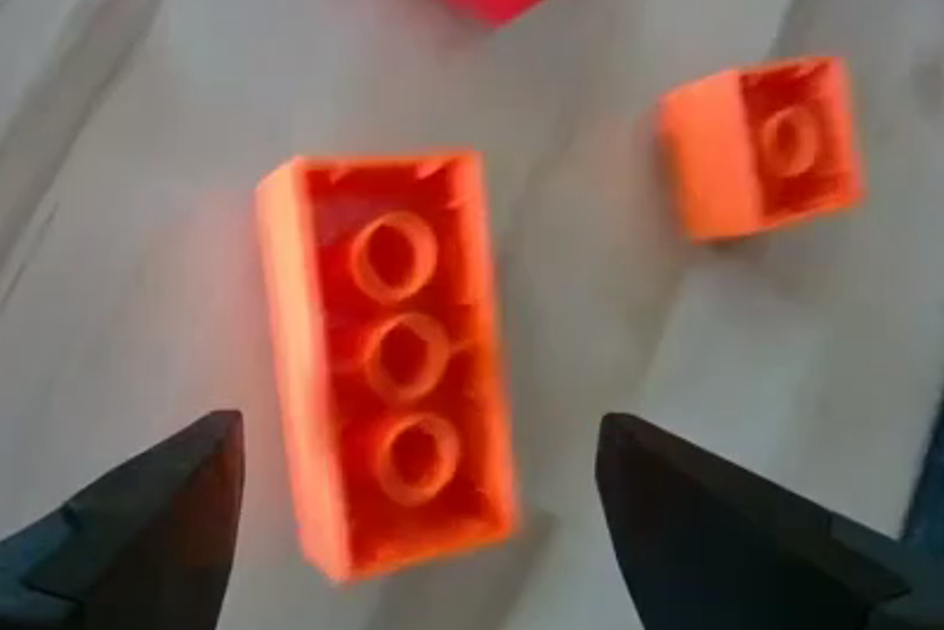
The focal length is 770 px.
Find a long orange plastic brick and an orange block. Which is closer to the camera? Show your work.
Long orange plastic brick: at (374, 220), depth ≈ 11.4 cm
Orange block: at (756, 123), depth ≈ 14.2 cm
Depths: 11.4 < 14.2
Closer: long orange plastic brick
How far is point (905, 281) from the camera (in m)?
0.19
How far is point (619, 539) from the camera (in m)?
0.10
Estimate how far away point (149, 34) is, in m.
0.12
